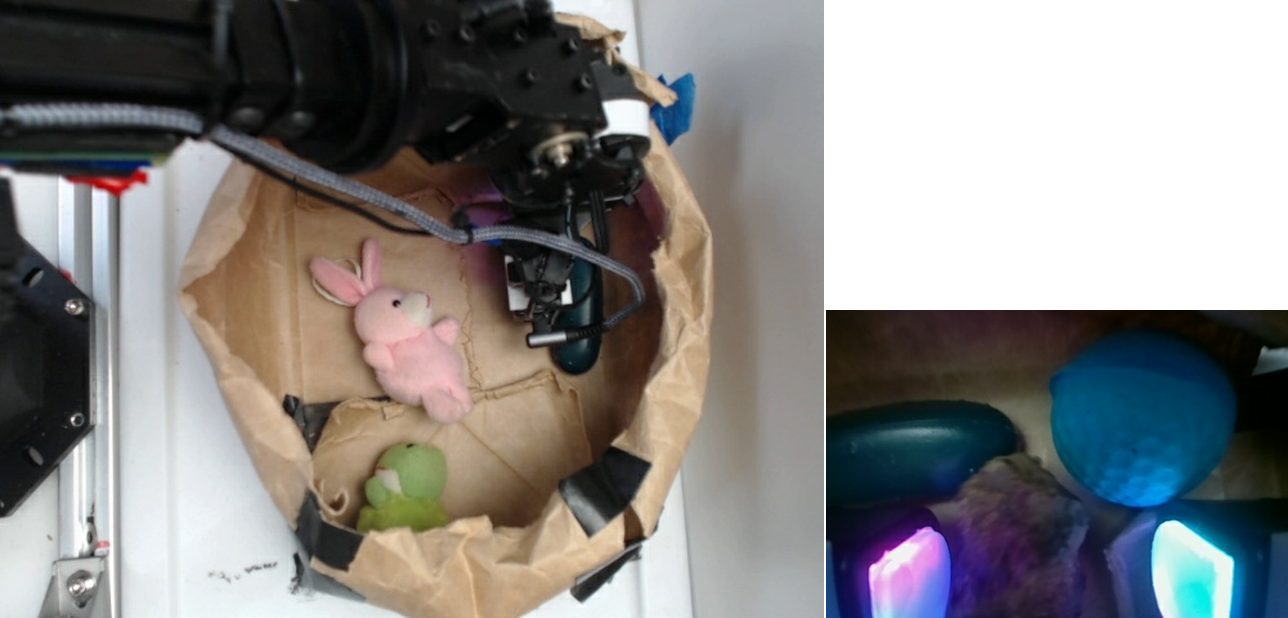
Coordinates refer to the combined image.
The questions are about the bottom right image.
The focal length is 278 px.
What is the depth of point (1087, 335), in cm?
7.2
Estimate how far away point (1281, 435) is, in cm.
7.6
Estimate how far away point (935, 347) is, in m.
0.07
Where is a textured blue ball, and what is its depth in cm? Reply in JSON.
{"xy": [1144, 420], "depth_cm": 5.1}
